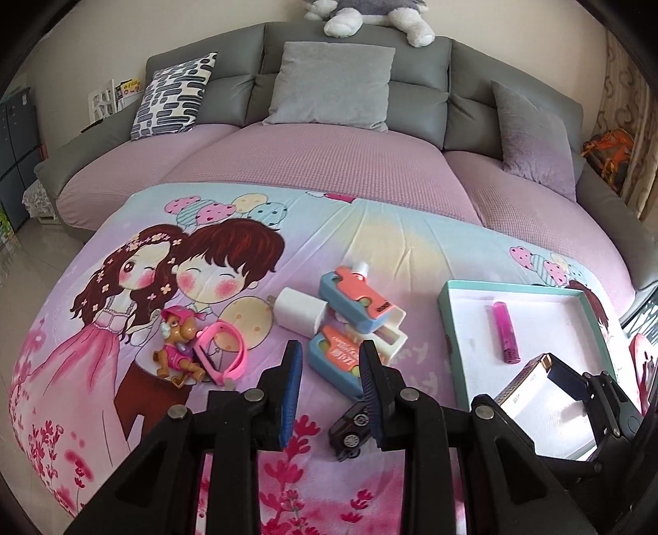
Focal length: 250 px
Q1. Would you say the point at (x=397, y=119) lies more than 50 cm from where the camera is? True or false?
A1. true

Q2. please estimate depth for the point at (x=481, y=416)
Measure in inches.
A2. 2.4 in

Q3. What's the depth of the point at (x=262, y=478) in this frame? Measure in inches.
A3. 5.9 in

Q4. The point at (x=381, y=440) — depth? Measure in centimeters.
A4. 6.8 cm

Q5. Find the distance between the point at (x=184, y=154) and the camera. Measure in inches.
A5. 23.8 in

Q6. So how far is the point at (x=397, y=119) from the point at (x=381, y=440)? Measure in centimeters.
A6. 94.0 cm

